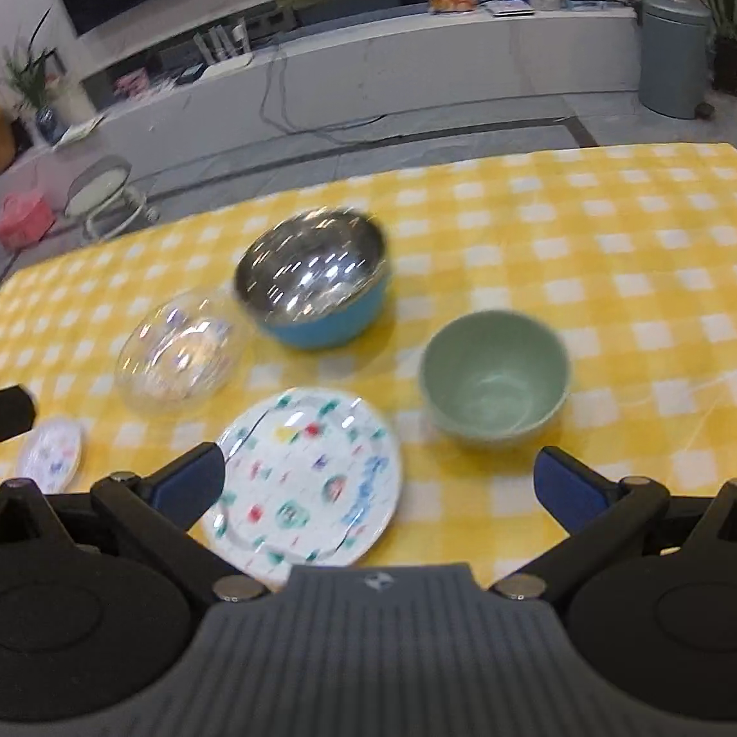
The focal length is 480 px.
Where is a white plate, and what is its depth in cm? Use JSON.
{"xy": [51, 451], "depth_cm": 37.6}
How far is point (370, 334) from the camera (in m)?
0.393
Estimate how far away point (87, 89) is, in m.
1.608
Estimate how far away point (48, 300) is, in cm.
55.8
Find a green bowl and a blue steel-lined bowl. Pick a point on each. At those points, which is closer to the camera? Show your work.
Green bowl: at (493, 369), depth ≈ 32.4 cm
Blue steel-lined bowl: at (311, 280), depth ≈ 39.4 cm
Comparison: 32.4 < 39.4
Answer: green bowl
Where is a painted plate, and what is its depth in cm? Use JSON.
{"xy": [315, 468], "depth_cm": 31.8}
